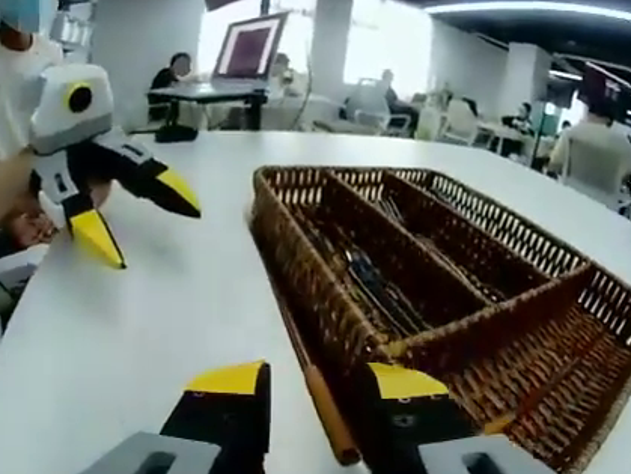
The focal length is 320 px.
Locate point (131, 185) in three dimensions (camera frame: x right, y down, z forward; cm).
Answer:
(-14.8, -4.1, 22.5)

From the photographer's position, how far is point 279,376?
0.532 ft

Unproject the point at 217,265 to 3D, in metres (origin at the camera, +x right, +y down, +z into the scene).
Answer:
(-0.079, 0.023, 0.250)

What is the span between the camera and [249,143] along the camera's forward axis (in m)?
0.651

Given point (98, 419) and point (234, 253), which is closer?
point (98, 419)

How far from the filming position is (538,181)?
0.763m

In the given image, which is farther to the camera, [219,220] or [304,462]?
[219,220]

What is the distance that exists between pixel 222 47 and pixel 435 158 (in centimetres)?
82.6

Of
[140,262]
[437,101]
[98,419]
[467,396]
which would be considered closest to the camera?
[98,419]

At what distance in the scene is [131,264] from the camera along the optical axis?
23.2 centimetres

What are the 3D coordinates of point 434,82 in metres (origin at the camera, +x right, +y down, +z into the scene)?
(1.840, -2.373, 4.273)

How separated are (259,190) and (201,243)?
0.072 m

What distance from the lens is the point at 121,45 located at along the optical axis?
2741 mm

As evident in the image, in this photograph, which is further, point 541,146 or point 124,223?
point 541,146

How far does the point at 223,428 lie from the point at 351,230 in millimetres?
242

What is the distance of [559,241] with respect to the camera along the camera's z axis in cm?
24.6

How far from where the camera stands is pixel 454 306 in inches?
7.26

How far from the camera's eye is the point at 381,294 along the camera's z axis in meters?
0.222

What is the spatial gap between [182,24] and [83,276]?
3.956 m

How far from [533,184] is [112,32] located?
13.799 ft

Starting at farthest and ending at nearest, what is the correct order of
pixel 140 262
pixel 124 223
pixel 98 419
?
1. pixel 124 223
2. pixel 140 262
3. pixel 98 419

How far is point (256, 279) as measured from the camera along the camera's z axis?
0.240 meters

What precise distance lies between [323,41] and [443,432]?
4466 mm
